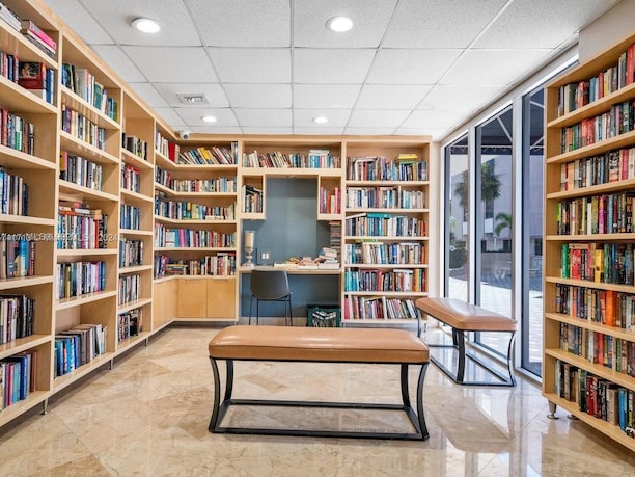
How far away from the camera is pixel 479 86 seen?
360 centimetres

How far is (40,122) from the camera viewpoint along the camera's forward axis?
2.50 m

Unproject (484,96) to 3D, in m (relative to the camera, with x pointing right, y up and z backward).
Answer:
(1.66, 1.42, -3.82)

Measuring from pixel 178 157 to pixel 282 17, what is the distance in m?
3.26

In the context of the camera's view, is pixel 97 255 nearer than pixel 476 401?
No

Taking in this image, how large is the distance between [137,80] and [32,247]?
1.85 meters

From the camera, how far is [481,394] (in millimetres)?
2988

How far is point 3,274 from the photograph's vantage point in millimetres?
2259

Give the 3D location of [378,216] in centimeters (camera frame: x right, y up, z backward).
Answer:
(84, 30, -528)

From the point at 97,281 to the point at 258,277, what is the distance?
72.6 inches

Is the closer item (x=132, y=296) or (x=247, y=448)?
(x=247, y=448)

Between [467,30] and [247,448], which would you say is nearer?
[247,448]

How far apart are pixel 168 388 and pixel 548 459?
260 centimetres

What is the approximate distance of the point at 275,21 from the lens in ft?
8.44

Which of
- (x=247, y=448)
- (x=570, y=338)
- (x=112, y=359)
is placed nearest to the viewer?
(x=247, y=448)

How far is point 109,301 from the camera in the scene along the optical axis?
3.44 metres

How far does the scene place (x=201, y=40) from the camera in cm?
281

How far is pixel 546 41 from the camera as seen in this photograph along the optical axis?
9.09 feet

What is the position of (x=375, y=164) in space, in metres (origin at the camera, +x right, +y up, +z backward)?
(0.79, 1.02, -5.28)

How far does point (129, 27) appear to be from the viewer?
2.65 metres

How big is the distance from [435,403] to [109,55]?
12.1 ft

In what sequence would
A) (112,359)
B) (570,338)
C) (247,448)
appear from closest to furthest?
(247,448) < (570,338) < (112,359)

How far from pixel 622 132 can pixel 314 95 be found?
2.54m
